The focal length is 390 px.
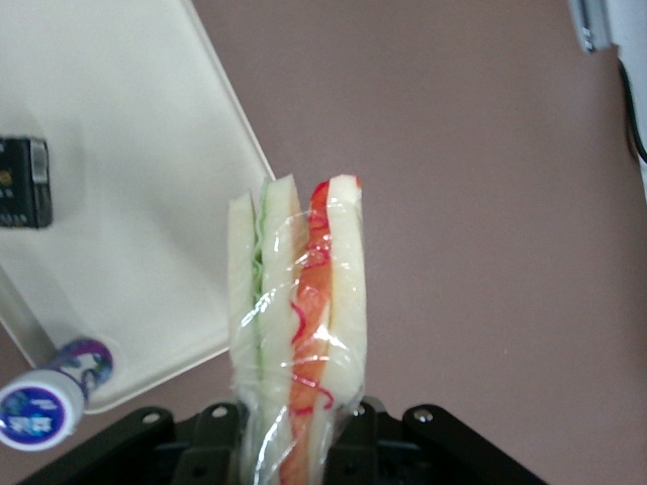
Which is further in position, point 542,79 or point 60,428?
point 542,79

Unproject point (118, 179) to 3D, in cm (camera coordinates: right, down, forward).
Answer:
(-18.3, -5.6, 33.9)

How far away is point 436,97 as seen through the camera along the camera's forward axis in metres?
0.373

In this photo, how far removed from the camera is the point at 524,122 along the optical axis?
0.390 m

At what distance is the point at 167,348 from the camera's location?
0.366 meters

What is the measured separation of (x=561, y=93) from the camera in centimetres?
39.1

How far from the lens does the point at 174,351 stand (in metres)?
0.368

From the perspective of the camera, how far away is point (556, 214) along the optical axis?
41.0 cm

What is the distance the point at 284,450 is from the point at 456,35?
1.281 ft

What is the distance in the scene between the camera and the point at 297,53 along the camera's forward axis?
34.9 centimetres

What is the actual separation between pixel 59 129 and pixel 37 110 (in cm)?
2.1

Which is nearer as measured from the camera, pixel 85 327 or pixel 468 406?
pixel 85 327

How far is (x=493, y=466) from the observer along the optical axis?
0.276 ft

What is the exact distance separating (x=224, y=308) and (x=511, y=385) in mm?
324

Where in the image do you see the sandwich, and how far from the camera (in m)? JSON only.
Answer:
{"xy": [295, 333], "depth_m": 0.109}

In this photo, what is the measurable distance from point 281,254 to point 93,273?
0.301 metres

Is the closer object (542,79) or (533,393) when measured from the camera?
(542,79)

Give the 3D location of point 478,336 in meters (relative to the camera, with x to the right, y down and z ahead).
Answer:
(0.162, 0.101, 0.417)
